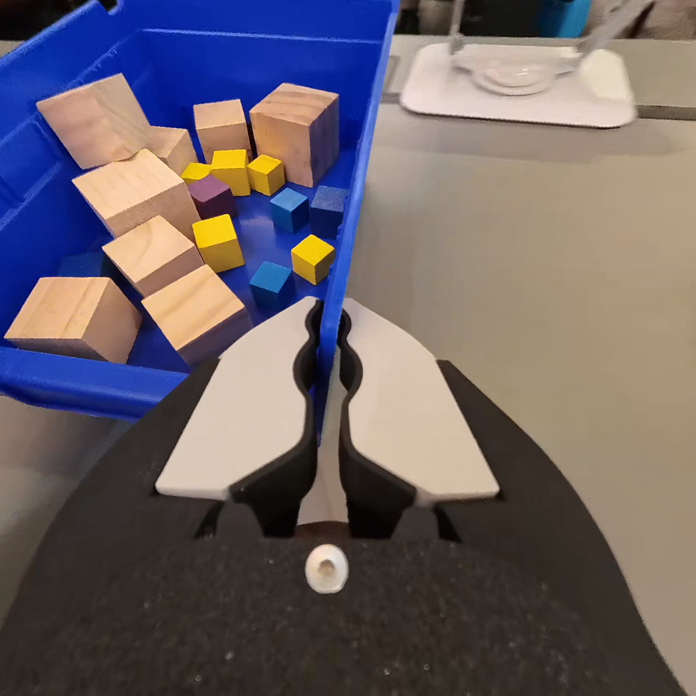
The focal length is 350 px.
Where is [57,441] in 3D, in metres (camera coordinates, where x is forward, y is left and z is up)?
(0.208, 0.179, -0.056)

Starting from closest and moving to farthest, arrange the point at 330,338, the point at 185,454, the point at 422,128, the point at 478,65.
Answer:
1. the point at 185,454
2. the point at 330,338
3. the point at 422,128
4. the point at 478,65

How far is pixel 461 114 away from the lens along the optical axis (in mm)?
352

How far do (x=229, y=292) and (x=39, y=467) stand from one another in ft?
0.522

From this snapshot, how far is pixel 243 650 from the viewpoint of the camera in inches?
1.72

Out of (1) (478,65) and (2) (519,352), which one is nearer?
(2) (519,352)

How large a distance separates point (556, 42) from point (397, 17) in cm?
166.2

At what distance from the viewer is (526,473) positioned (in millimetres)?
70

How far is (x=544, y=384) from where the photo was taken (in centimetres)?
21.8

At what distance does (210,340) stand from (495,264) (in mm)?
210

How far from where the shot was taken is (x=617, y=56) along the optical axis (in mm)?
394

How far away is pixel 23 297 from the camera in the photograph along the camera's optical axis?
19.6 cm

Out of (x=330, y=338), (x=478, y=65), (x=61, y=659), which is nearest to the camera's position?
(x=61, y=659)

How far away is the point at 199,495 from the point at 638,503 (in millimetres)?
217

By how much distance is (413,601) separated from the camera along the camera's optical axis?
4.9cm

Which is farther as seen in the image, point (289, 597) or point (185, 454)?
point (185, 454)

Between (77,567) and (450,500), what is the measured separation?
0.061 metres

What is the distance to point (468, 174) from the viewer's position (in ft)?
1.030

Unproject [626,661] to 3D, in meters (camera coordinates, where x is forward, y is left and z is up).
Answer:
(0.049, -0.035, -0.040)

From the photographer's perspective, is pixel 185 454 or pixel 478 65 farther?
pixel 478 65

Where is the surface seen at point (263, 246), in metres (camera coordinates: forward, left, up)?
(0.242, 0.061, 0.074)

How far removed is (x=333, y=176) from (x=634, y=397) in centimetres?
25.9

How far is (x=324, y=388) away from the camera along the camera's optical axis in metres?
0.124
